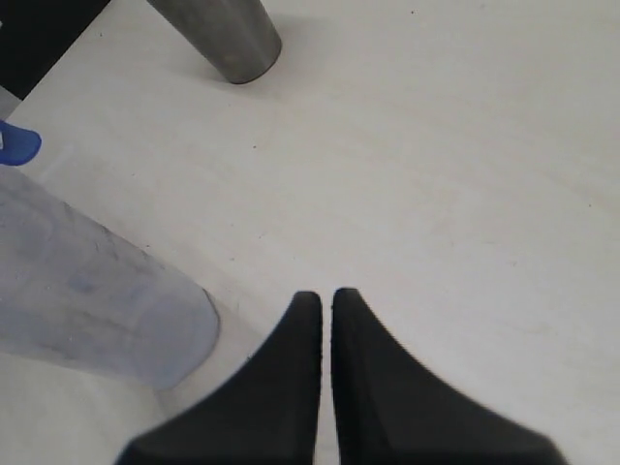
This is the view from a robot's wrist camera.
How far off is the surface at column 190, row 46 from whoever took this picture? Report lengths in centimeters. ~43.7cm
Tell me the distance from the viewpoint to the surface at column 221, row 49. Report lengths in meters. ~0.351m
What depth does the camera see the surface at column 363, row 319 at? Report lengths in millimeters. ~97mm
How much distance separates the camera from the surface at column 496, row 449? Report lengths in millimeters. ~52mm
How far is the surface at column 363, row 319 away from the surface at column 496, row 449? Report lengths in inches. ~1.8in
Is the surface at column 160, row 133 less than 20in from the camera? yes
